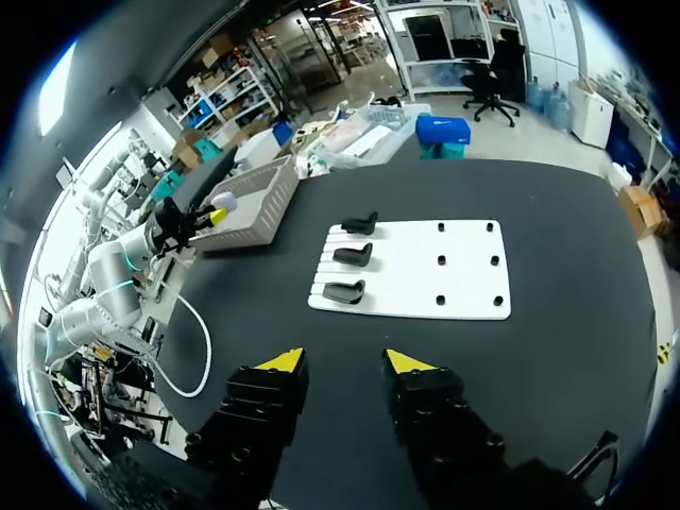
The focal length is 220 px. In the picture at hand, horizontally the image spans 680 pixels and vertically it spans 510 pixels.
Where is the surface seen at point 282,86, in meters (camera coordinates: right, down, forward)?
(-0.949, -2.733, 2.483)

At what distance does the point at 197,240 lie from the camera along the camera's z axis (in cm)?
51.6

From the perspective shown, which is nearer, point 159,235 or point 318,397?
point 318,397

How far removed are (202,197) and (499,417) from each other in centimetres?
146.2

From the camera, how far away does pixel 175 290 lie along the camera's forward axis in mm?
2068

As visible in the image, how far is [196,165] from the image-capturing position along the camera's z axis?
254.3 centimetres

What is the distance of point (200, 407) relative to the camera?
12.93 inches

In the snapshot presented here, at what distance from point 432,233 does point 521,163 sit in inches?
11.89

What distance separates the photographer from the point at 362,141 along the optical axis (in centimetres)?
76.2

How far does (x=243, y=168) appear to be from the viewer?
1530 millimetres

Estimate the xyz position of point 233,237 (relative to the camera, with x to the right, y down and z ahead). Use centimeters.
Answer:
(-25.7, -6.8, 46.9)

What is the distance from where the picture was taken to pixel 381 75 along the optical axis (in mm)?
3254

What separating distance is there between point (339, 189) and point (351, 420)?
44.6cm

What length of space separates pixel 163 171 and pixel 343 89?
12.642 feet

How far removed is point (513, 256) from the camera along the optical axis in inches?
10.41

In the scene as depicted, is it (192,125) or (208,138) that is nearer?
(208,138)

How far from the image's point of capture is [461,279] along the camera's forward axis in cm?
27.7

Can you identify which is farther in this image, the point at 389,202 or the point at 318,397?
the point at 389,202

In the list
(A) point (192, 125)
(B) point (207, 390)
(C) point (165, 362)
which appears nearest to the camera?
(B) point (207, 390)

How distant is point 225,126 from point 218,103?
4.567 feet

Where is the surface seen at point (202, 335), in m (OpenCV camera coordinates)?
(-0.327, 0.157, 0.423)

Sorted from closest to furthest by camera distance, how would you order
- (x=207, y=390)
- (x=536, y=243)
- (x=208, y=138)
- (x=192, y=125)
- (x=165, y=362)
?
(x=536, y=243), (x=207, y=390), (x=165, y=362), (x=208, y=138), (x=192, y=125)

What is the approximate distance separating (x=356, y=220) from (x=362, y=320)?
162mm
